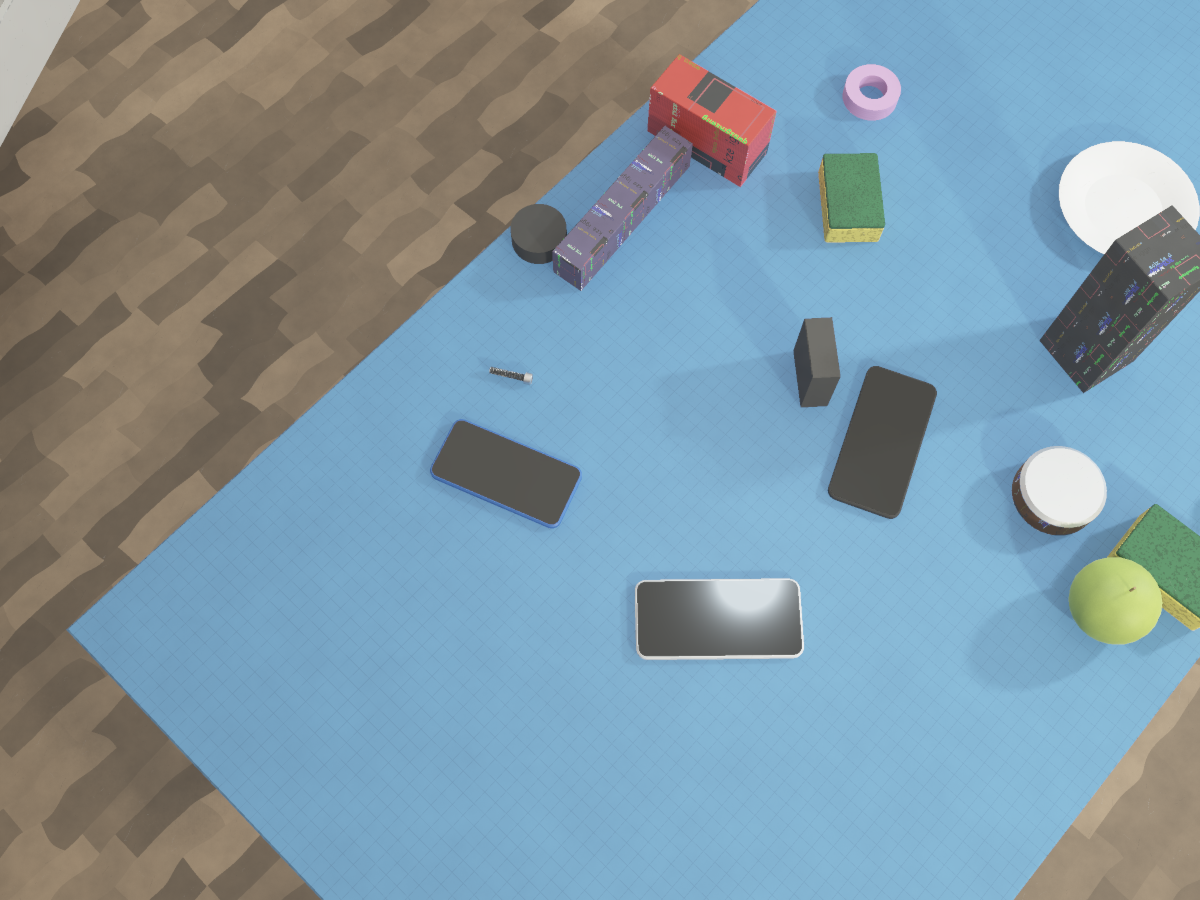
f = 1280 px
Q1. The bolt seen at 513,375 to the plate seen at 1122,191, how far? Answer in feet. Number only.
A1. 2.3

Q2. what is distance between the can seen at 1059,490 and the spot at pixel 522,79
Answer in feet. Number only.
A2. 4.3

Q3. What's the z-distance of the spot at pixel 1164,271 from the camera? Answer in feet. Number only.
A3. 3.8

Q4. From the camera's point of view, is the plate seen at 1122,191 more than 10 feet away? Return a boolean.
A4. False

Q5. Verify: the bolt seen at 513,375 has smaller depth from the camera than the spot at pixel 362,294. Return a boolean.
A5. True

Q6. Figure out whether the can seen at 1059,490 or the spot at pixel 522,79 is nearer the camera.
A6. can seen at 1059,490

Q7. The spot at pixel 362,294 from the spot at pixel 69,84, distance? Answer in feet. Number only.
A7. 2.2

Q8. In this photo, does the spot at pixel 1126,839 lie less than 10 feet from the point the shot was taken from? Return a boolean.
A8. True

